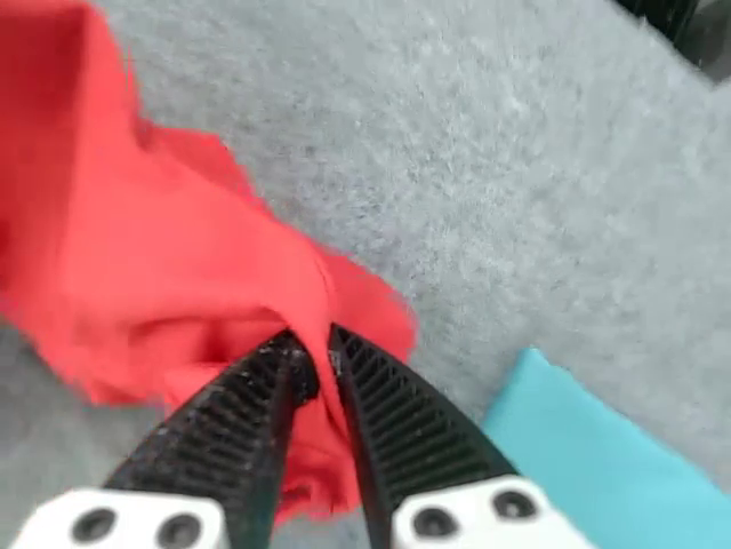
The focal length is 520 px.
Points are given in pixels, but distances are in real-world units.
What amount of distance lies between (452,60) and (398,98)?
0.044 metres

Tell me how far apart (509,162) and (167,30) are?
195 millimetres

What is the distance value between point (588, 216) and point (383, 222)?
0.415ft

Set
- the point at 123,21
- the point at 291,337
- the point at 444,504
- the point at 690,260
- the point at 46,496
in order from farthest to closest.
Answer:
1. the point at 690,260
2. the point at 123,21
3. the point at 46,496
4. the point at 291,337
5. the point at 444,504

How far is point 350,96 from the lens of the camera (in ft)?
0.916

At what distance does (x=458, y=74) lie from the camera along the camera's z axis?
0.978 ft

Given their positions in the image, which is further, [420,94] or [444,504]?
[420,94]

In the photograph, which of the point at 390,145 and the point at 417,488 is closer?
the point at 417,488

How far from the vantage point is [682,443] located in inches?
11.80

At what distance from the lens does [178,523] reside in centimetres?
7.4

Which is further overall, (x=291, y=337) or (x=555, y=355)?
(x=555, y=355)

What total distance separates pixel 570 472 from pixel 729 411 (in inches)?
5.27

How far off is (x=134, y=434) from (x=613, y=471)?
0.230 metres

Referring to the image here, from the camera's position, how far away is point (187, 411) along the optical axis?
100mm

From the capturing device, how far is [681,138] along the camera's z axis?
13.08 inches

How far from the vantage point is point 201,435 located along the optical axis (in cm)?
9.4

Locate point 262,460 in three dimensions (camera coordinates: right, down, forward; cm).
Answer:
(-1.7, 3.3, 9.1)

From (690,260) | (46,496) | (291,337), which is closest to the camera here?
(291,337)

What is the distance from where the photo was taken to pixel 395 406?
0.350 ft

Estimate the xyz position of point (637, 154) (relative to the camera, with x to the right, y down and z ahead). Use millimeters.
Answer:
(172, -70, 321)

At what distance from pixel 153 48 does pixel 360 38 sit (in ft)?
0.354

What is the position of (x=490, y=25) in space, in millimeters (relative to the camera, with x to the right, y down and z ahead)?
(78, -144, 309)

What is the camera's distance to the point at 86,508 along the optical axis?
0.245ft
